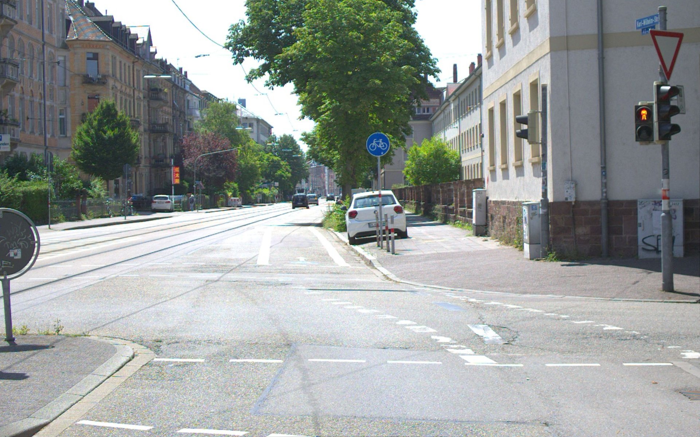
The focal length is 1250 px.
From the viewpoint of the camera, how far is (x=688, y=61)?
18.0 metres

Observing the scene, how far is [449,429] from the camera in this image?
829 centimetres

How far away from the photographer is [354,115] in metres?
52.7

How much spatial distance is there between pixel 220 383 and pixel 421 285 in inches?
434

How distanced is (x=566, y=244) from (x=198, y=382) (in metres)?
14.2

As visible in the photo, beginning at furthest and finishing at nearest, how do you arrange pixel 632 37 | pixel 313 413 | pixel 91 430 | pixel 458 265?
pixel 458 265, pixel 632 37, pixel 313 413, pixel 91 430

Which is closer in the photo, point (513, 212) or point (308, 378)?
point (308, 378)

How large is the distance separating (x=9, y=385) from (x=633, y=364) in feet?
17.8

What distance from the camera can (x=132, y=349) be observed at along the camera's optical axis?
11.6m

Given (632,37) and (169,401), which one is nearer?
(169,401)

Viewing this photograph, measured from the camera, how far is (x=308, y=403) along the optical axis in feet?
29.9

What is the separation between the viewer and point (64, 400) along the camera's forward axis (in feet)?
29.7

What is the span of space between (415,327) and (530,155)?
15.5m

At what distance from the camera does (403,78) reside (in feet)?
172

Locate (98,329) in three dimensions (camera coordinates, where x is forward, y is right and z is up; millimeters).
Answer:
(13317, -2676, -1178)

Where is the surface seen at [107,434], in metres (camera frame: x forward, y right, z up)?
(7.98, -1.55, -1.37)

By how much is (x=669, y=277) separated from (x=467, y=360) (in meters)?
9.68

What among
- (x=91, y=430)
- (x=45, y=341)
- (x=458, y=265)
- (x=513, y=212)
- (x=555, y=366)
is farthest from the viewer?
(x=513, y=212)

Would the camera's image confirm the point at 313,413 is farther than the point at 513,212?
No

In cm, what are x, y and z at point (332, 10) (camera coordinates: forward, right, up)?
(5202, -74, 862)

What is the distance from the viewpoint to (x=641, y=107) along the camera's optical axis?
22726 millimetres

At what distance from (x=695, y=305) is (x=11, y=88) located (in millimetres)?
68077

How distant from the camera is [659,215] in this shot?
22310mm
